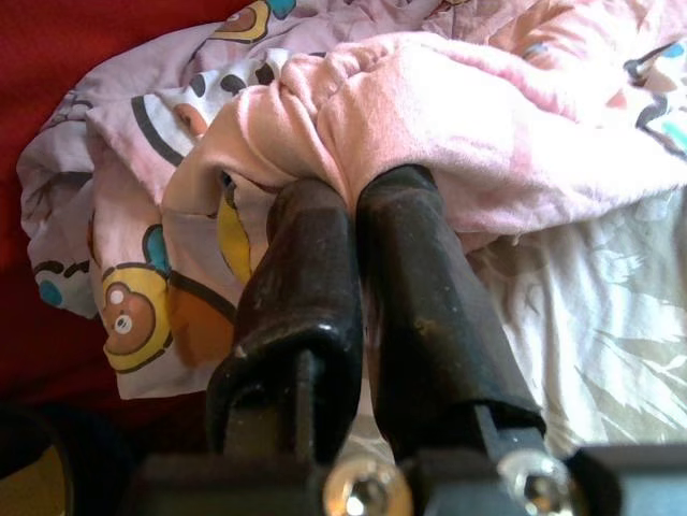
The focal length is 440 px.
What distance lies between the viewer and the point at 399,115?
84mm

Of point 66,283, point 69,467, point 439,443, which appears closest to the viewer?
point 439,443

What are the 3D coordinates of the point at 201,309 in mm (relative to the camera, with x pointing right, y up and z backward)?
(-98, -40, -301)

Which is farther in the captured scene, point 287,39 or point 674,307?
point 287,39

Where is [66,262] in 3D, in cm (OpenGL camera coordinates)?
(-25.1, -1.0, -39.2)

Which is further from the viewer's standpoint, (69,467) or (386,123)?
(69,467)

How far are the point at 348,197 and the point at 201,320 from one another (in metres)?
0.25

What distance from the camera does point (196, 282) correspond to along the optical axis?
30.2cm

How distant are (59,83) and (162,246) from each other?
207 millimetres

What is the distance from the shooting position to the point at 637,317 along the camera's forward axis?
31.9cm

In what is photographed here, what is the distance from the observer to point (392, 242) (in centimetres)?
6.3

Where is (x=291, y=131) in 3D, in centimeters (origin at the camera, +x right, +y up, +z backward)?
(-1.0, 2.5, -9.0)

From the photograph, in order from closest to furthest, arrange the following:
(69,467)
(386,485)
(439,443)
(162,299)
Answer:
(386,485), (439,443), (162,299), (69,467)

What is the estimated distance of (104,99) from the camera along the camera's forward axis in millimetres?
374

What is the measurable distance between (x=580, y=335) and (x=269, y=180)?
30.3 centimetres

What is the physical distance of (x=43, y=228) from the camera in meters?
0.40

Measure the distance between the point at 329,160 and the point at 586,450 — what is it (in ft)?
0.20

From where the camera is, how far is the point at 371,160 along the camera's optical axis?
7.9cm

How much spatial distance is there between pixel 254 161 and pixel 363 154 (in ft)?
0.10

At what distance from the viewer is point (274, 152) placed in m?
0.09

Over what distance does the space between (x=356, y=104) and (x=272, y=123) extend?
1.9 centimetres

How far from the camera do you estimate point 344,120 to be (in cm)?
8.7
